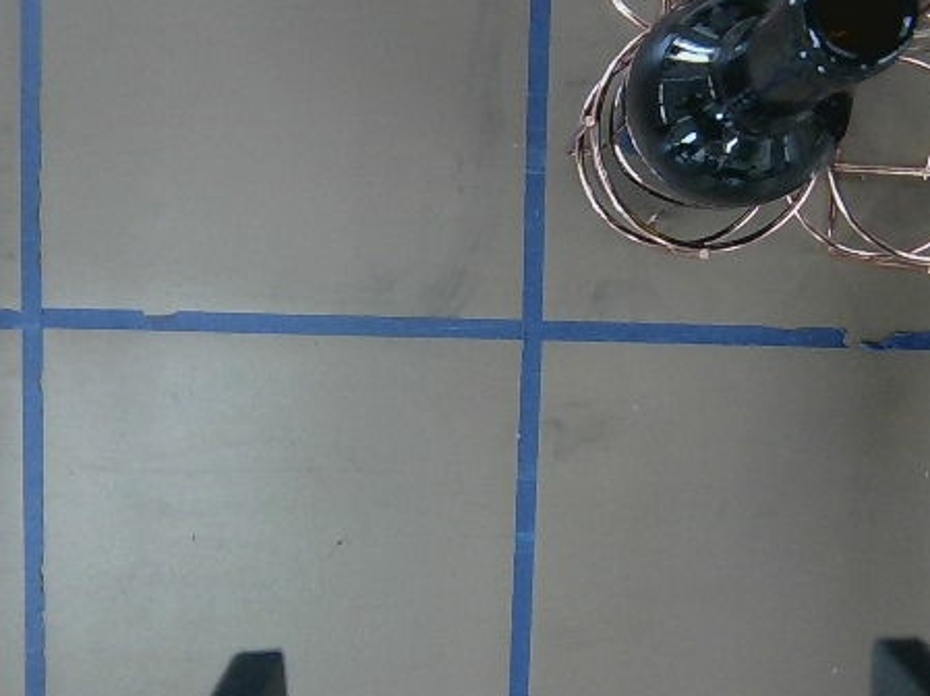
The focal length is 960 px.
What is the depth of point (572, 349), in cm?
47.0
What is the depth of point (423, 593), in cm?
48.0
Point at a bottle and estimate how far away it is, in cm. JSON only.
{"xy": [738, 79], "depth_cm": 26.5}
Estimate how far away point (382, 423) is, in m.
0.472
